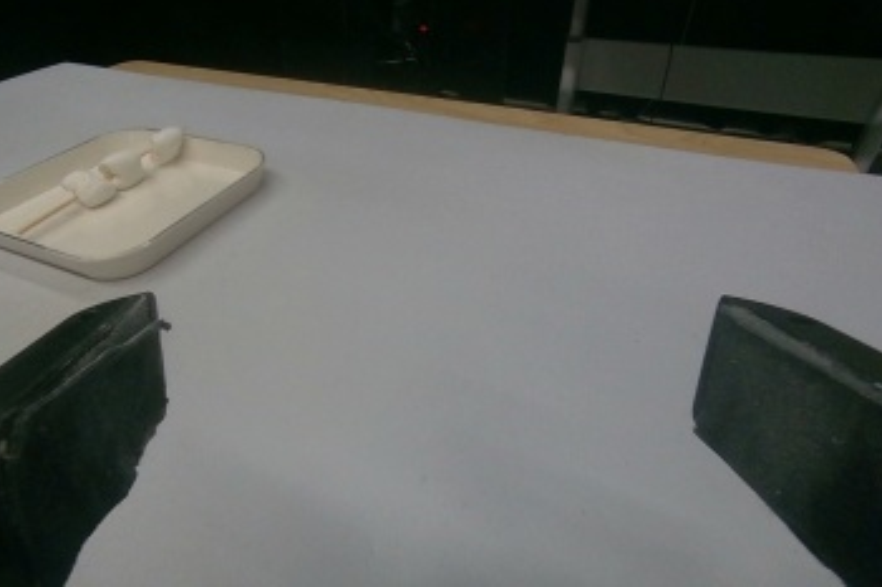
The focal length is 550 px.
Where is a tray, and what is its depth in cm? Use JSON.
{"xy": [104, 240], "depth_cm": 32.1}
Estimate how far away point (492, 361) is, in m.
0.232
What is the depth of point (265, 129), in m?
0.455
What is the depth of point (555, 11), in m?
1.576
